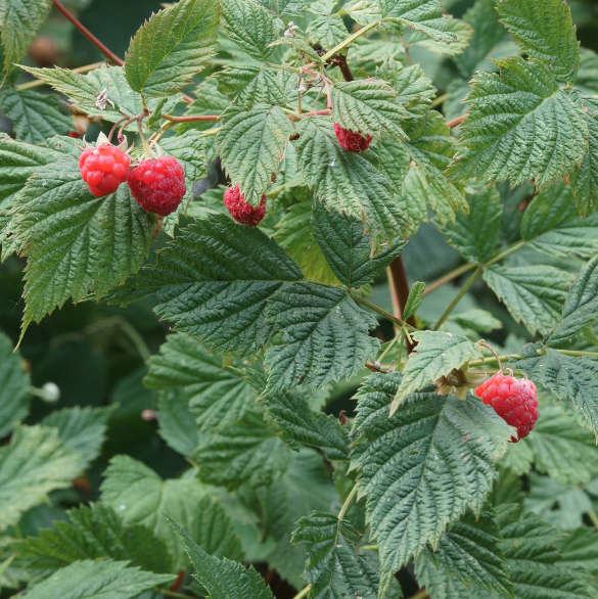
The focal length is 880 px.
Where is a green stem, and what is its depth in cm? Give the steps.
Position in the image: (458, 296)
Endpoints: (434, 330), (481, 267)
Apparent size = √((481 − 434)² + (330 − 267)²) = 79 px
Actual size ≈ 2.9 cm
Distance = focal length × actual size ÷ apparent size = 880 × 2.9 ÷ 79 = 32.3 cm
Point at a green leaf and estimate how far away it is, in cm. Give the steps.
Position in the image: (420, 465)
Endpoints: (381, 596), (439, 396)
Apparent size = √((439 − 381)² + (596 − 396)²) = 208 px
Actual size ≈ 5.7 cm
Distance = focal length × actual size ÷ apparent size = 880 × 5.7 ÷ 208 = 24.1 cm
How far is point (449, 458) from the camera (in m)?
0.243
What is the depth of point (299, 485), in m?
0.387
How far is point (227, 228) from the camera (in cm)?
26.6
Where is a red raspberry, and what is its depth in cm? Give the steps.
Position in the image: (511, 402)
Endpoints: (490, 378), (533, 427)
Apparent size = √((533 − 490)² + (427 − 378)²) = 65 px
Actual size ≈ 1.8 cm
Distance = focal length × actual size ÷ apparent size = 880 × 1.8 ÷ 65 = 24.4 cm
